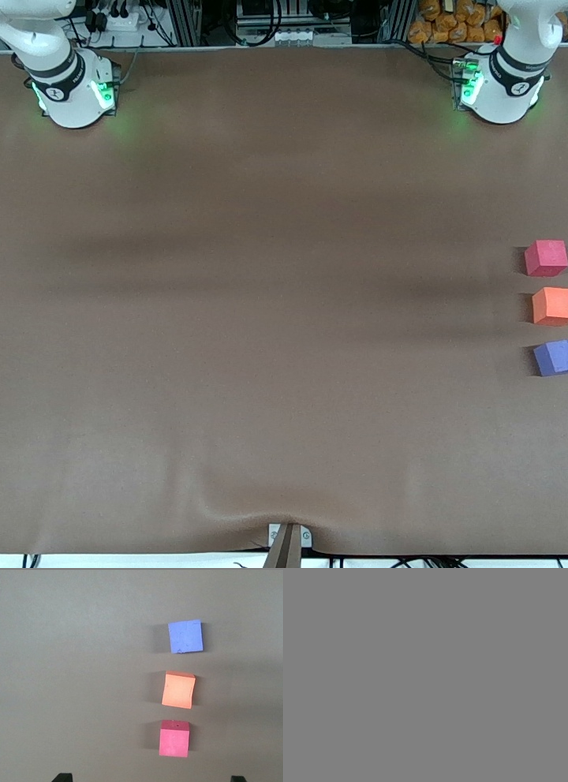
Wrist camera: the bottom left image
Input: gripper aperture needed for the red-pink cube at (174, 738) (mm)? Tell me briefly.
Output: In reality, the red-pink cube at (174, 738) is 61mm wide.
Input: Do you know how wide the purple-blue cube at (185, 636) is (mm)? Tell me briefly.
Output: From the image, the width of the purple-blue cube at (185, 636) is estimated at 63mm.
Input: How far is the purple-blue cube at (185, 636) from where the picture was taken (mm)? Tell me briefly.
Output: The estimated depth of the purple-blue cube at (185, 636) from the camera is 512mm.
